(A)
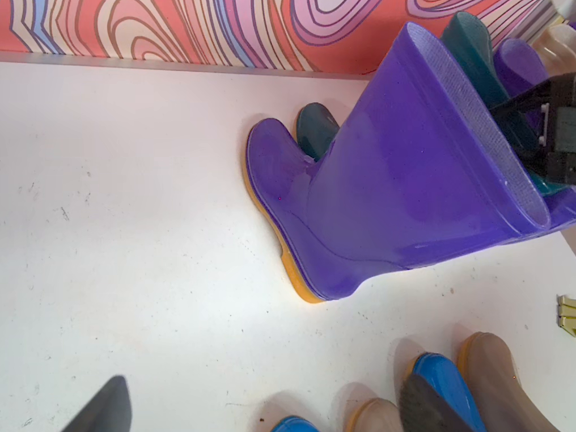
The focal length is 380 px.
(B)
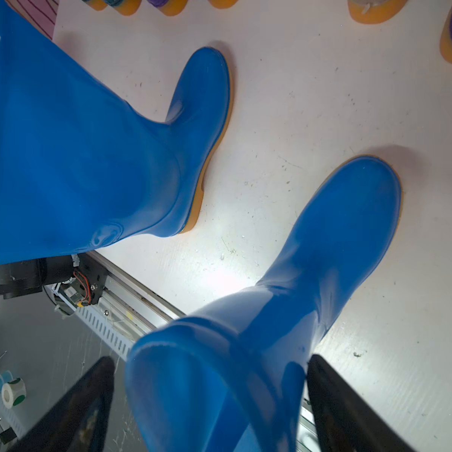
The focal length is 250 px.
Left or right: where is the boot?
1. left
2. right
1.
